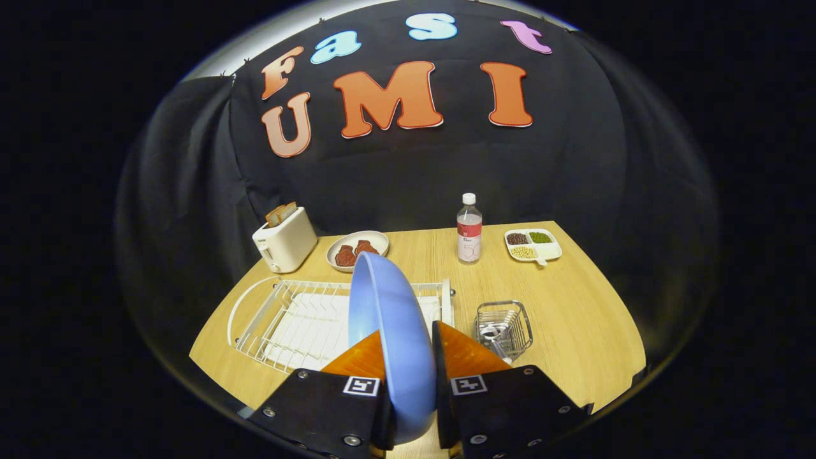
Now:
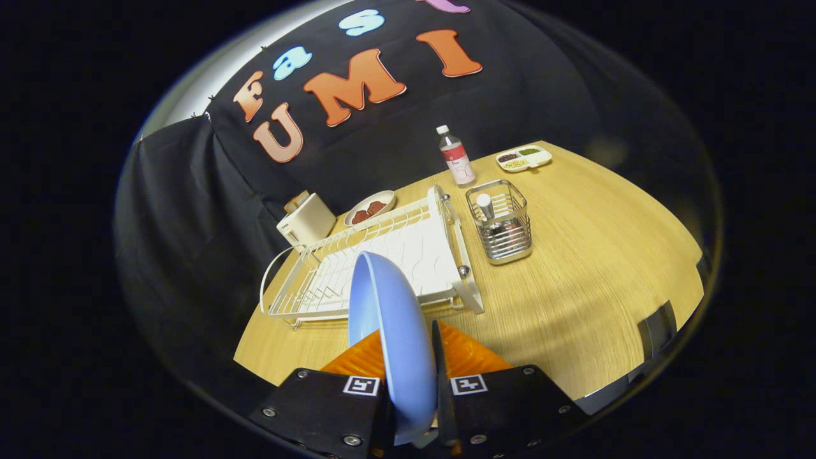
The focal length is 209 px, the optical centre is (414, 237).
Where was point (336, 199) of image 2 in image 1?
[323, 216]
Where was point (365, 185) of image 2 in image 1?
[359, 214]
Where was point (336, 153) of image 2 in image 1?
[340, 169]
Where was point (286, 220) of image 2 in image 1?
[265, 233]
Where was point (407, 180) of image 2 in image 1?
[406, 225]
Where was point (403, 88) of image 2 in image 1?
[439, 120]
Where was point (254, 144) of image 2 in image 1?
[260, 126]
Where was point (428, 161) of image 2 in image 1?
[434, 213]
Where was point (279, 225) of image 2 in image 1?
[256, 237]
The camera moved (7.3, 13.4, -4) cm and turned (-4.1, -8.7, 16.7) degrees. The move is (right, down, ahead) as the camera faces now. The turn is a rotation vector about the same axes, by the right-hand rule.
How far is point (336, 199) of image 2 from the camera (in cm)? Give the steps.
In image 1: (323, 216)
Lens distortion: too large to triangulate
Depth: about 90.4 cm
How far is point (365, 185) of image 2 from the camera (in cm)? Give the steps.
In image 1: (359, 214)
Lens distortion: too large to triangulate
Depth: about 84.1 cm
